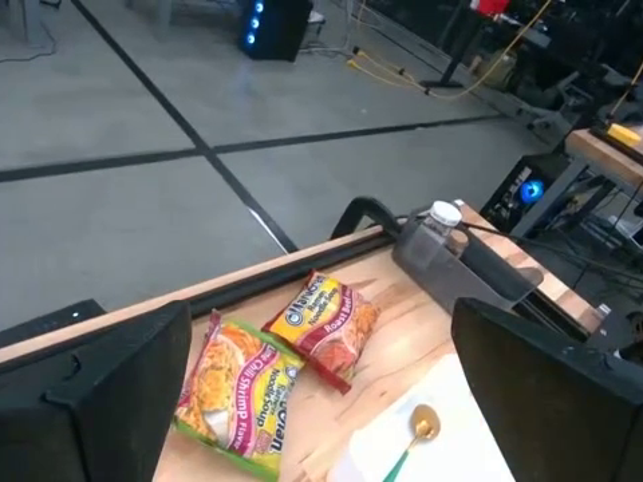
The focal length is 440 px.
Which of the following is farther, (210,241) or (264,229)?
(264,229)

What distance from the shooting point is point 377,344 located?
565 mm

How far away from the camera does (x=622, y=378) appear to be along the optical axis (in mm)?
69

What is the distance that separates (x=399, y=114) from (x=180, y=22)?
2134 millimetres

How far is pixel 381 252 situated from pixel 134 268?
1207mm

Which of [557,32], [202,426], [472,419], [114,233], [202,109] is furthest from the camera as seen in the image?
[557,32]

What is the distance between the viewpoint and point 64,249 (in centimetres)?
154.8

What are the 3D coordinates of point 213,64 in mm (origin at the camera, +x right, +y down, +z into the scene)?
(-853, -1384, 3353)

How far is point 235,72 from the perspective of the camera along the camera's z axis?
3380 millimetres

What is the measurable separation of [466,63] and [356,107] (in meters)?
2.547

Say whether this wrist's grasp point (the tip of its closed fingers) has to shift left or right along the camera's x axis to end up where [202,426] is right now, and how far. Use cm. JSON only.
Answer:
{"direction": "left", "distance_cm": 10.4}

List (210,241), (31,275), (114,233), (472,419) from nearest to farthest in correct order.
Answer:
(472,419) < (31,275) < (114,233) < (210,241)

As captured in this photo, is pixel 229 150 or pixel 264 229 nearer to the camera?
pixel 264 229

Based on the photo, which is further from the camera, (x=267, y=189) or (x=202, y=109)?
(x=202, y=109)

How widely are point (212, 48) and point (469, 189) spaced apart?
237.1 cm

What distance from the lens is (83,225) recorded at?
166.7cm

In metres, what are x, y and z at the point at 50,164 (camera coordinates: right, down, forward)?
(-1.225, -0.348, 1.859)

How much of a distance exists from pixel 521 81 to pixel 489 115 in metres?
0.619

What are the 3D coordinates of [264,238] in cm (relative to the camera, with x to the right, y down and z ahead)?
(-27.1, -0.9, 202.0)

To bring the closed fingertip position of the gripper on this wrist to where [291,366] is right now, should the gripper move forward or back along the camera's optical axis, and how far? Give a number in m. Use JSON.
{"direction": "forward", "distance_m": 0.347}

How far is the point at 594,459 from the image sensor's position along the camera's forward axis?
0.068 m

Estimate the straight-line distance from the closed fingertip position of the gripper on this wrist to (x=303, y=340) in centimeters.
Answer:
38.3

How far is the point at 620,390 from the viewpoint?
2.55 inches

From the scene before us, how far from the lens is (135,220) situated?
180.0 centimetres

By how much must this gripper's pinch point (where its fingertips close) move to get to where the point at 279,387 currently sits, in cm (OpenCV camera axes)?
(-4.4, 12.4, 31.4)

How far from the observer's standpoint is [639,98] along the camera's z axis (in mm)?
4100

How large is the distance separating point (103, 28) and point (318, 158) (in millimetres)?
1961
